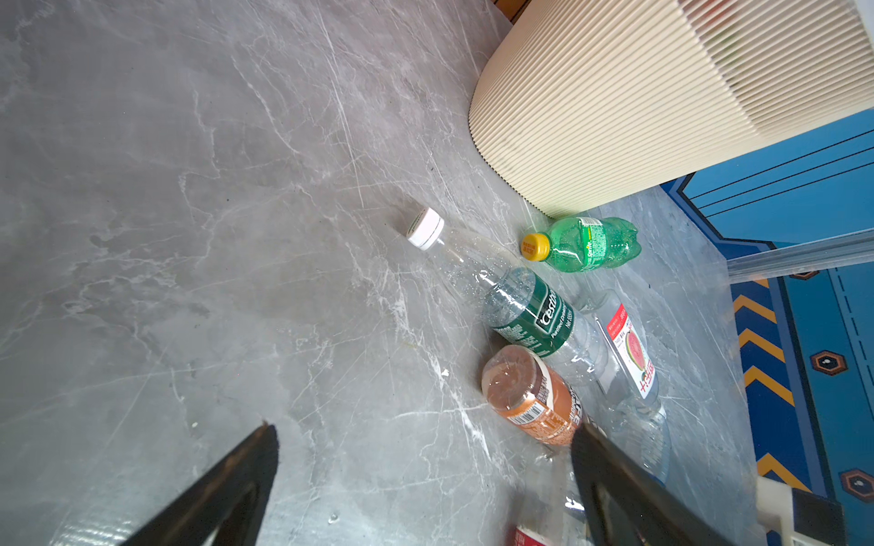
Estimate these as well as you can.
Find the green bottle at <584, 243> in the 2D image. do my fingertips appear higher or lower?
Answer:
In the 2D image, the fingertips appear lower than the green bottle at <584, 243>.
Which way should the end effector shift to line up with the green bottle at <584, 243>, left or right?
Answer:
Should be right.
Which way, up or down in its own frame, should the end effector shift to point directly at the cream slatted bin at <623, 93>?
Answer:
Move the gripper up.
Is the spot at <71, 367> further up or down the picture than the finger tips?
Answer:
In the picture, the spot at <71, 367> appears further up.
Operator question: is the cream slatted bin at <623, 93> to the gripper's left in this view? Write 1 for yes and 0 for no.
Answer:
0
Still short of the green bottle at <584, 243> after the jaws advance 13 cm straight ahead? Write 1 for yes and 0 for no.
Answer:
1
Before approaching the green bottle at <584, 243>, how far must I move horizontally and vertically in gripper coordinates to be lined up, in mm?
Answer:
It's 185 mm to the right and 46 mm down.
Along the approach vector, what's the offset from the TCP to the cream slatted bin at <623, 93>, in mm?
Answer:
Still 218 mm.
